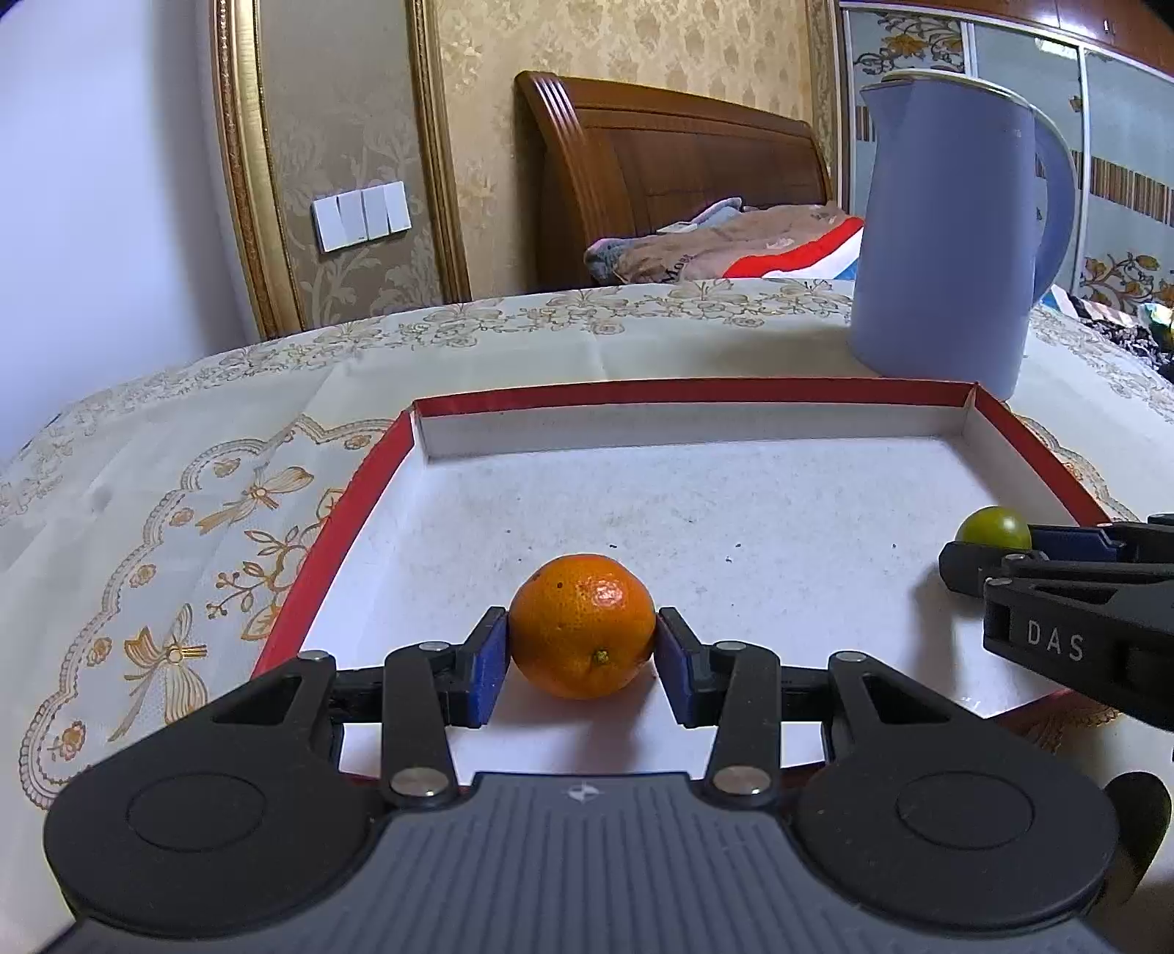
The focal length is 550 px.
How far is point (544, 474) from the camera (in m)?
0.261
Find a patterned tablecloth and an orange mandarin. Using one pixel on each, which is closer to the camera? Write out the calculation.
Patterned tablecloth: at (183, 500), depth ≈ 27.2 cm
Orange mandarin: at (582, 625), depth ≈ 12.9 cm
Depths: 12.9 < 27.2
Closer: orange mandarin
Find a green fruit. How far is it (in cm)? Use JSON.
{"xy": [993, 527], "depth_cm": 16.1}
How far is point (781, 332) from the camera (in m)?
0.415
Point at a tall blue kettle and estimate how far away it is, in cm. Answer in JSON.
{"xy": [953, 234], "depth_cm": 26.9}
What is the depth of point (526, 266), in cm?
111.3
